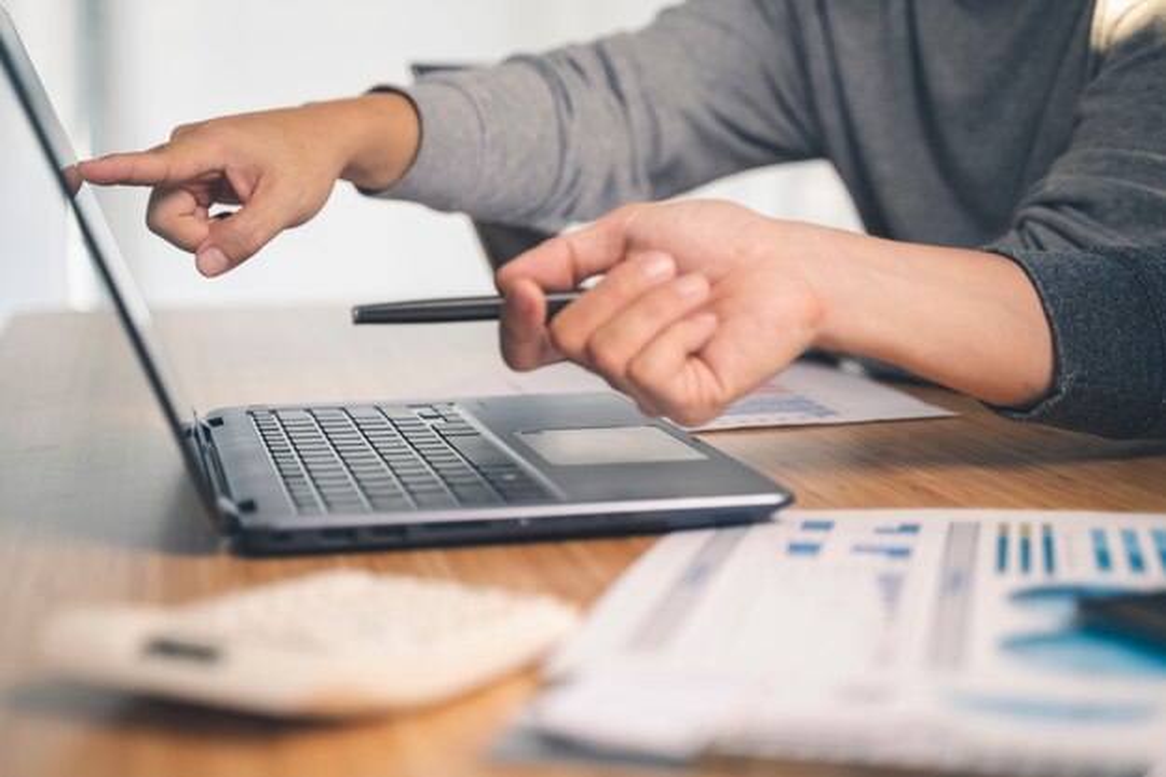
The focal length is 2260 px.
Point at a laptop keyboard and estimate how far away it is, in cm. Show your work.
Position in the image: (388, 461)
Opposite edges: (261, 438), (548, 494)
Span in pixels = √((548 − 261)² + (494 − 438)²) = 292 px
Actual span ≈ 10.7 cm
Distance from the camera = focal length × actual span ÷ span in pixels = 2260 × 10.7 ÷ 292 = 82.8 cm
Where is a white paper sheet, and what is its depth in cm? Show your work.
Position in the image: (768, 399)
Opposite edges: (507, 381), (954, 414)
Span in pixels = √((954 − 507)² + (414 − 381)²) = 448 px
Actual span ≈ 20.9 cm
Distance from the camera = focal length × actual span ÷ span in pixels = 2260 × 20.9 ÷ 448 = 105.4 cm
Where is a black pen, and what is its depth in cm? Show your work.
Position in the image: (449, 310)
Opposite edges: (352, 315), (578, 297)
Span in pixels = √((578 − 352)² + (315 − 297)²) = 227 px
Actual span ≈ 9.3 cm
Distance from the camera = focal length × actual span ÷ span in pixels = 2260 × 9.3 ÷ 227 = 92.6 cm
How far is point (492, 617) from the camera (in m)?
0.650
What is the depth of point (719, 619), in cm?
67.8
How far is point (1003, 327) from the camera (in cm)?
86.7
